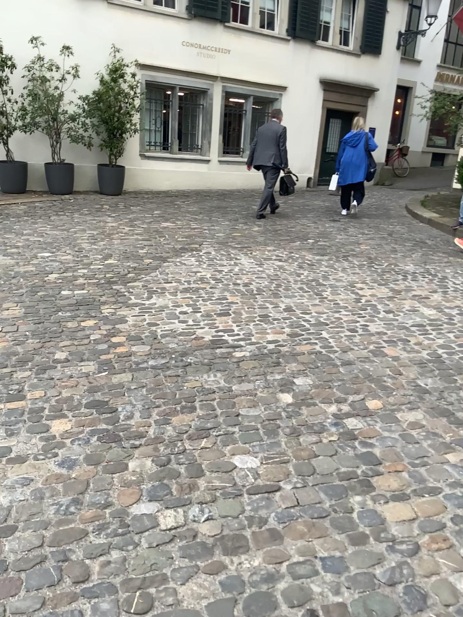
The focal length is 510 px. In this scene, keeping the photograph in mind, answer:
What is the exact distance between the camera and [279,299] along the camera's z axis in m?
4.25

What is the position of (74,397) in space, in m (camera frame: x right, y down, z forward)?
(-0.80, 0.49, 2.60)

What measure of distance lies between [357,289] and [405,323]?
2.81 feet

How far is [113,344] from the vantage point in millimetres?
3240

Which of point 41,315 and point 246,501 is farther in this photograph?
point 41,315

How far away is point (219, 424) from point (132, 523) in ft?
2.35

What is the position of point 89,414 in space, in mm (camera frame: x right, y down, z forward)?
(-681, 544, 2447)

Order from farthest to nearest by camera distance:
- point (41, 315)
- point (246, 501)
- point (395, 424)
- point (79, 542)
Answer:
point (41, 315) > point (395, 424) > point (246, 501) > point (79, 542)

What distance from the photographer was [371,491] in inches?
78.3

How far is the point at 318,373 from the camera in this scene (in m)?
2.95

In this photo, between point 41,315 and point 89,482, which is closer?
point 89,482

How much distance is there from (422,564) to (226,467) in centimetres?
80

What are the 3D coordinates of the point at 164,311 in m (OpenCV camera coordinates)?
(-0.51, 0.07, 3.88)

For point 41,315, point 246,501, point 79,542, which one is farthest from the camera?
point 41,315

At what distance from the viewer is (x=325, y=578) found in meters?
1.58

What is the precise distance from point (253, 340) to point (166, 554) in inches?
73.5

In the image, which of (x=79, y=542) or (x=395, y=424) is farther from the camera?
(x=395, y=424)

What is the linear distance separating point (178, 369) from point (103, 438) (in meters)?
0.77

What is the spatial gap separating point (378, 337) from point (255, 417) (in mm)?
1386

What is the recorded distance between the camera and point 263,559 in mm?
1649

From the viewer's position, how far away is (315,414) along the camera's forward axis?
252 cm

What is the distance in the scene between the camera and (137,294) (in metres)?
4.25

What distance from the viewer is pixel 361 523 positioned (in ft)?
5.99
